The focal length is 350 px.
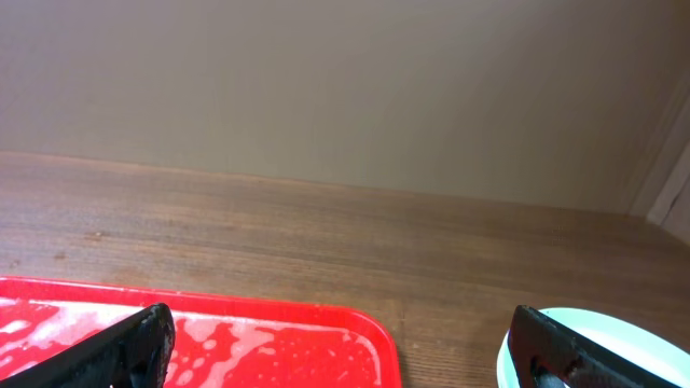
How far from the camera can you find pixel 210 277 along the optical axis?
379 mm

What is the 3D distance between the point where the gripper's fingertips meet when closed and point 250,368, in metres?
0.227

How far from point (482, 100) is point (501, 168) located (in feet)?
0.420

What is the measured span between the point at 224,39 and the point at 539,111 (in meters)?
0.518

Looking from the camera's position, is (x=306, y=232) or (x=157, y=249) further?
(x=306, y=232)

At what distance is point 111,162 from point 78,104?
109 mm

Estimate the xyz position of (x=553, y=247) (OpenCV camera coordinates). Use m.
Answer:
(0.305, 0.079, 0.501)

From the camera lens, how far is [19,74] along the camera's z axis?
0.581 metres

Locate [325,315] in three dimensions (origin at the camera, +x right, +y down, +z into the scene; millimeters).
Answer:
(-16, 115, 328)

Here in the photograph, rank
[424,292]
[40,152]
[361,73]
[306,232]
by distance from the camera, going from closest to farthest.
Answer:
[424,292], [306,232], [361,73], [40,152]

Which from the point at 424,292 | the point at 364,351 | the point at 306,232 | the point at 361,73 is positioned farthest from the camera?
the point at 361,73

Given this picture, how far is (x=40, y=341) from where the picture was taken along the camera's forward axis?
0.938 ft

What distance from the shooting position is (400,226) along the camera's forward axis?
515mm

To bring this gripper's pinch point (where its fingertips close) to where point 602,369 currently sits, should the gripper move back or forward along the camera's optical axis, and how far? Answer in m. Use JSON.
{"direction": "back", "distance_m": 0.032}

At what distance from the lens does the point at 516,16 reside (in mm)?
513

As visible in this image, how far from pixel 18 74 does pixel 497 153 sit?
2.689ft

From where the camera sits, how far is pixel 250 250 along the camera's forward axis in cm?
43.1

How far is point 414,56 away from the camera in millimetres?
542

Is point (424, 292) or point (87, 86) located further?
point (87, 86)

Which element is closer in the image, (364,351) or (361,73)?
(364,351)

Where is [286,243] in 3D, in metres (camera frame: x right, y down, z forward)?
(-0.072, 0.065, 0.452)

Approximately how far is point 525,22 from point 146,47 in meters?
0.587

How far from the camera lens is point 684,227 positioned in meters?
0.570

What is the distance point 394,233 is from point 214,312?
264mm

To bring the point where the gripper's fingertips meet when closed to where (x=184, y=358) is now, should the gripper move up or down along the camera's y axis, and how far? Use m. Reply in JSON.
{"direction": "down", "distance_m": 0.101}

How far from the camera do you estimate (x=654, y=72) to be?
0.536m

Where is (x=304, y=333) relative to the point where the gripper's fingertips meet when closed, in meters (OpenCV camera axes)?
(-0.034, 0.094, 0.224)
